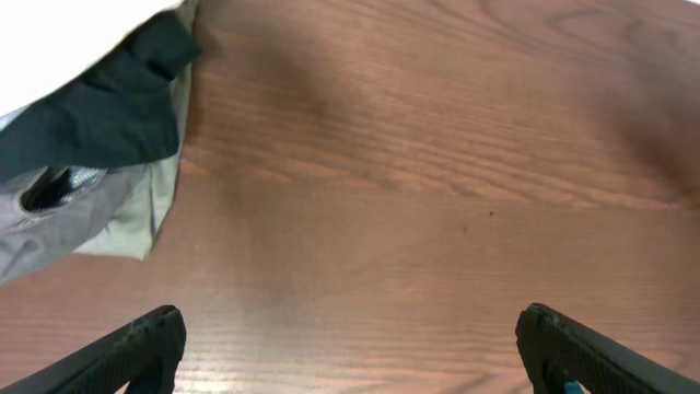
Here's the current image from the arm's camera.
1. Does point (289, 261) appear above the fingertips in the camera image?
yes
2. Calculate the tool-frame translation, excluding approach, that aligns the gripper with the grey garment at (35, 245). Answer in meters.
left: 0.190; down: 0.047
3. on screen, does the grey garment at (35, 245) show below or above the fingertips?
above
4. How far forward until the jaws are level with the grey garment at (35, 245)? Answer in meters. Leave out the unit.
0.105
